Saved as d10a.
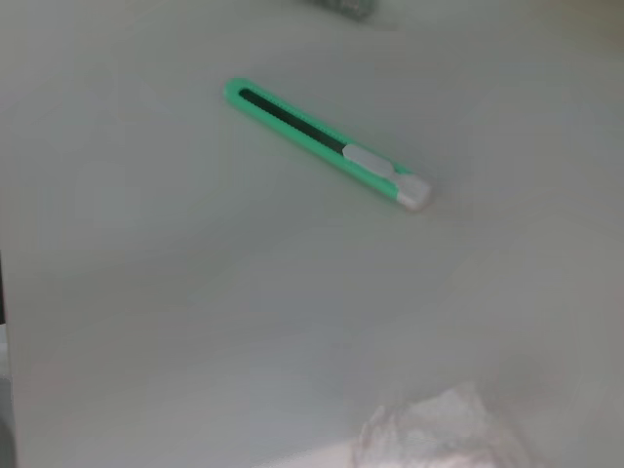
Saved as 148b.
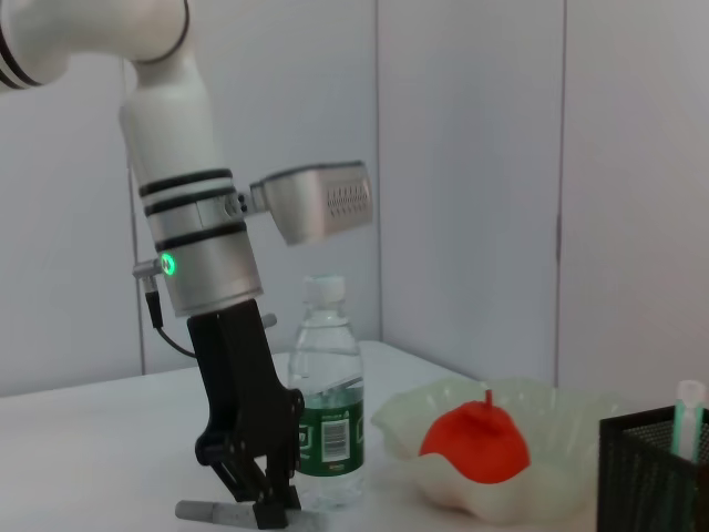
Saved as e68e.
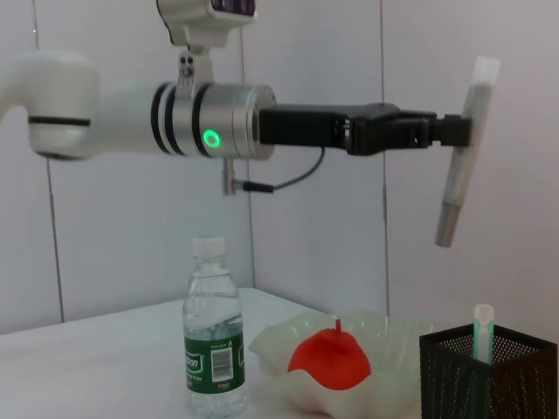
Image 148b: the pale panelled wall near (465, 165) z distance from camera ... 33.3 inches.
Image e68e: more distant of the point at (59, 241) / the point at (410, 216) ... The point at (59, 241).
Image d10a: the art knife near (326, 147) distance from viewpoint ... 12.0 inches.
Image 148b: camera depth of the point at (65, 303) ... 34.4 inches.
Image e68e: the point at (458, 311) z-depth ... 25.4 inches.
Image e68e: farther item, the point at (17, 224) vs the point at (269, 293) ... The point at (269, 293).
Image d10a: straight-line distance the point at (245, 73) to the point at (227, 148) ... 2.0 inches.
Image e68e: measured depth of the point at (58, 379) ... 25.8 inches.
